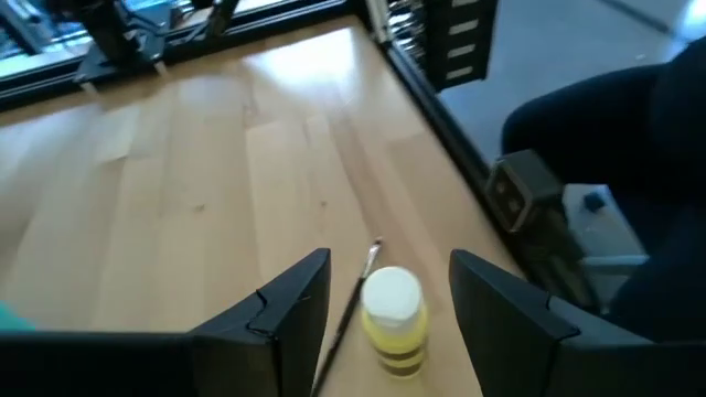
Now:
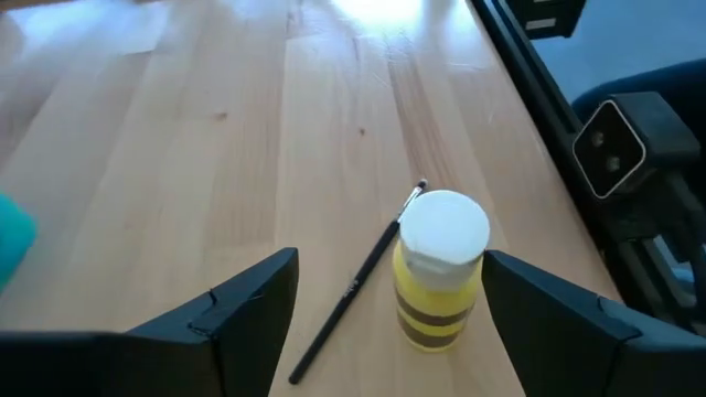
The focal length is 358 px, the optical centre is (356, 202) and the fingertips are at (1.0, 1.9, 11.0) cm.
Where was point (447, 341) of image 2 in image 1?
[415, 369]
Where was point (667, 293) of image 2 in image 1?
[573, 297]
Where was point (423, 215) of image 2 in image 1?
[373, 287]
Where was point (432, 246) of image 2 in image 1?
[386, 310]
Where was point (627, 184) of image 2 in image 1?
[524, 220]
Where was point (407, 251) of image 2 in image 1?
[370, 315]
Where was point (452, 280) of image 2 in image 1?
[406, 327]
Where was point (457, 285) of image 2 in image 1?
[410, 329]
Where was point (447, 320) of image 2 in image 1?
[410, 354]
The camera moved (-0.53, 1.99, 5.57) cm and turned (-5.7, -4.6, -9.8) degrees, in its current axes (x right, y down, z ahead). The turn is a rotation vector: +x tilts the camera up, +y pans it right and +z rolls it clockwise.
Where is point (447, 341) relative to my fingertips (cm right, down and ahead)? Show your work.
In image 1: (415, 369)
Lens distortion: small
Corrected for the turn = (415, 369) rotated by (5.7, 4.6, 9.8) degrees = (416, 339)
Shift in x = 416 − 447 = -31 px
Pixels from centre = 416 − 356 = 60 px
Depth = (focal length × move right − pixels from centre × move ahead) / shift = (358 × (-0.53) − 60 × 5.57) / (-31) = (-189.74 − 334.2) / (-31) = -523.94 / (-31) = 16.9 cm
Right of the camera = (x − centre x) × depth / focal length = (447 − 356) × 16.9 / 358 = 4.3 cm
Down from the camera = (y − centre y) × depth / focal length = (341 − 202) × 16.9 / 358 = 6.6 cm
Offset = (right, down, depth) − fingertips = (4.3, 6.6, 16.9) − (1.0, 1.9, 11.0) = (3.3, 4.7, 5.9) cm
If I closed now, would that point be between the fingertips? no
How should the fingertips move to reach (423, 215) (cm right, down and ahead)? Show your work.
In image 1: (373, 287)
Lens distortion: small
Corrected for the turn = (373, 287) rotated by (5.7, 4.6, 9.8) degrees = (390, 255)
Shift in y = 255 − 215 = 40 px
Pixels from centre = 255 − 202 = 53 px
Depth = (focal length × move down − pixels from centre × move ahead) / shift = (358 × 1.99 − 53 × 5.57) / 40 = (712.42 − 295.21) / 40 = 417.21 / 40 = 10.4 cm
Right of the camera = (x − centre x) × depth / focal length = (423 − 356) × 10.4 / 358 = 1.9 cm
Down from the camera = (y − centre y) × depth / focal length = (215 − 202) × 10.4 / 358 = 0.4 cm
Offset = (right, down, depth) − fingertips = (1.9, 0.4, 10.4) − (1.0, 1.9, 11.0) = (0.9, -1.5, -0.6) cm
If I closed now, would that point be between the fingertips? maybe
